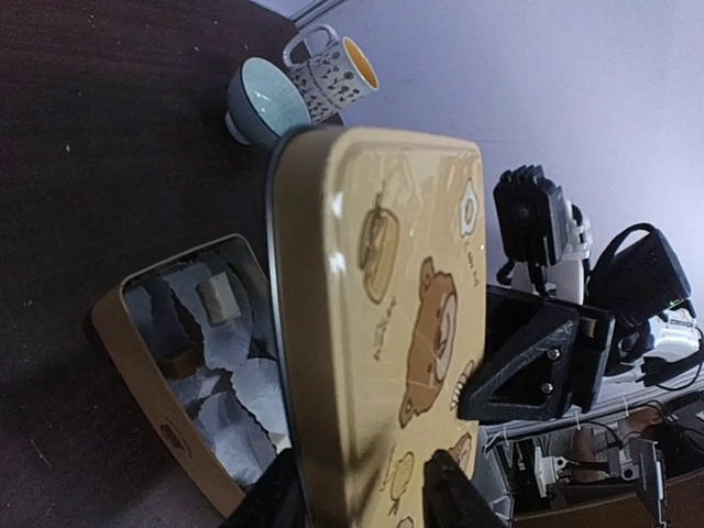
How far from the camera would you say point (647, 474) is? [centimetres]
The depth at point (647, 474) is 57.0 centimeters.
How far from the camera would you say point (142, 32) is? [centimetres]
The depth at point (142, 32) is 27.2 centimeters.
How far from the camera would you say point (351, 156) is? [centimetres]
The depth at point (351, 156) is 7.4 centimeters.
